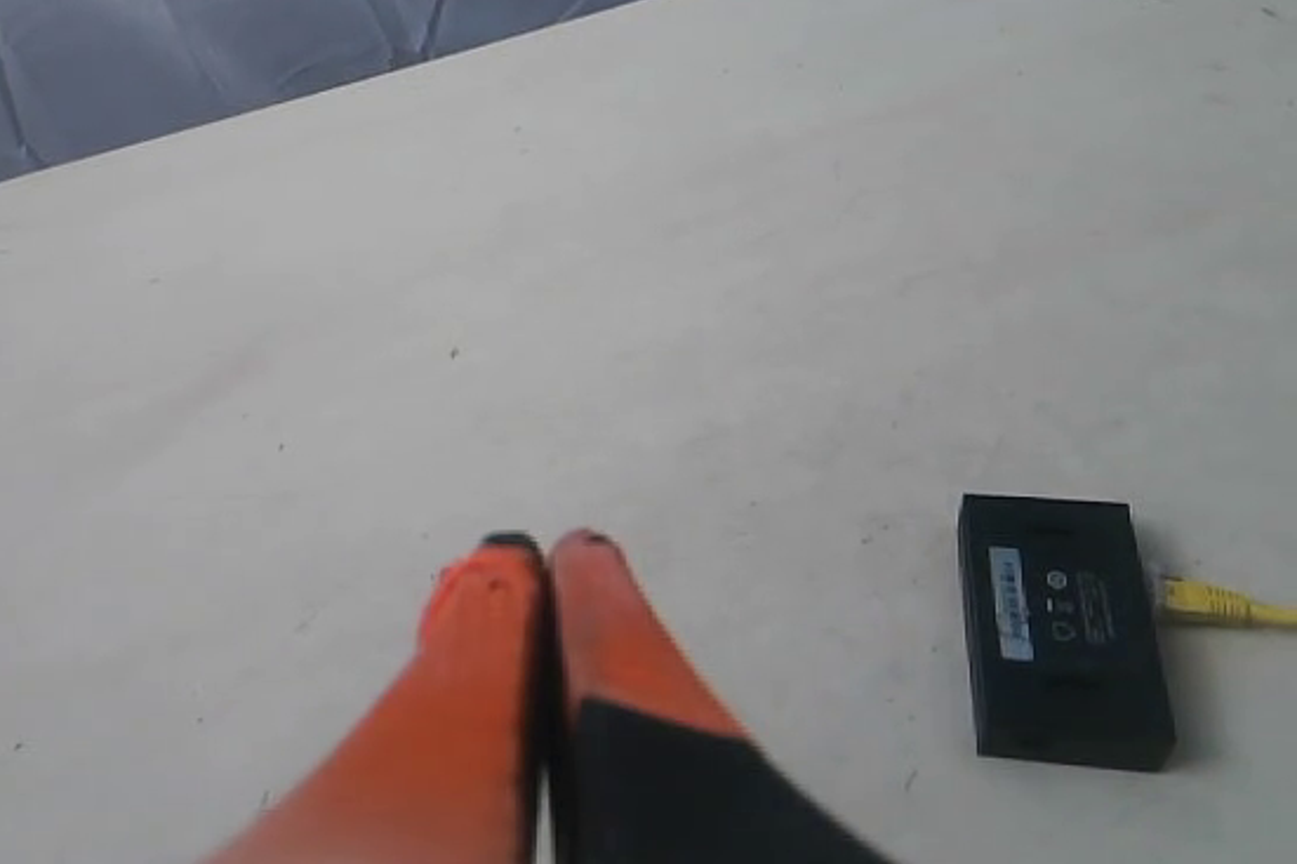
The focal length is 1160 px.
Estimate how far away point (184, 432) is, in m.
0.506
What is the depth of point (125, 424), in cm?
51.4
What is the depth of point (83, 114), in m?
0.782
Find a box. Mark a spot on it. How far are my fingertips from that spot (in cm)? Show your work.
Where the fingertips would meet: pixel (555, 616), depth ≈ 12.0 cm
Box: pixel (1065, 627), depth ≈ 36.5 cm
Forward = object depth − fingertip depth = 36.5 − 12.0 = 24.5 cm
Right of the fingertips ≈ 16.2 cm
Down from the fingertips ≈ 6.8 cm
Distance = √(forward² + right² + down²) = √(24.5² + 16.2² + 6.8²) = 30.1 cm
